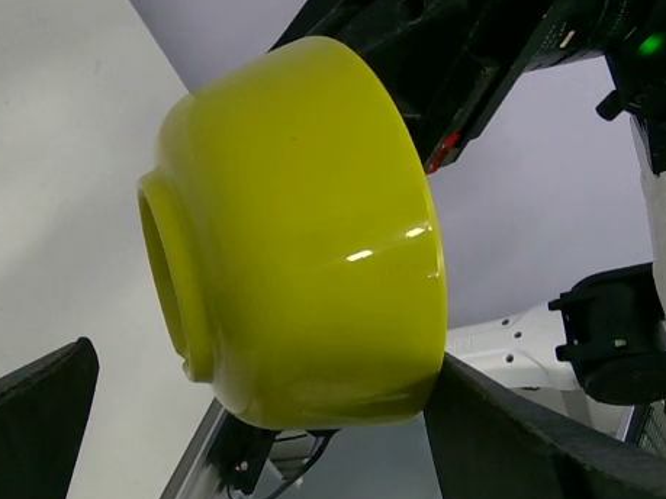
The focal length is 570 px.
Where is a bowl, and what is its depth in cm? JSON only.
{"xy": [289, 218], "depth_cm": 12.2}
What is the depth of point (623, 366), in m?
0.415
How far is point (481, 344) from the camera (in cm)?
49.8
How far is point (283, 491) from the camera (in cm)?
65.2
